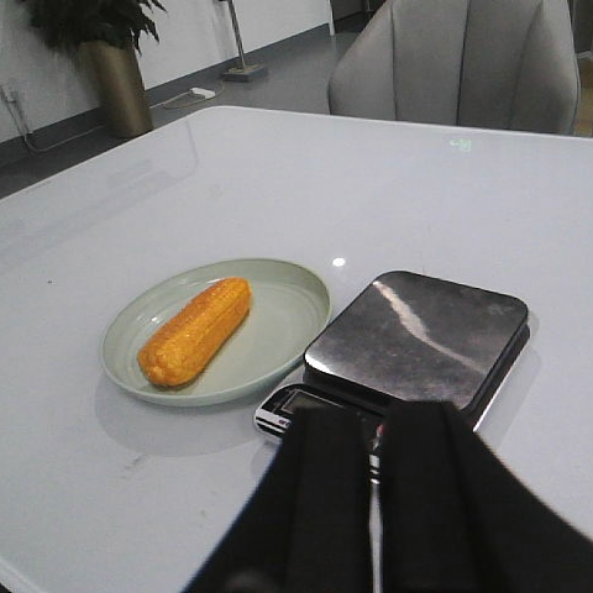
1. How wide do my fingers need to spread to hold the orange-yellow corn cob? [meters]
0.043
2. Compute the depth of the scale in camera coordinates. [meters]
0.453
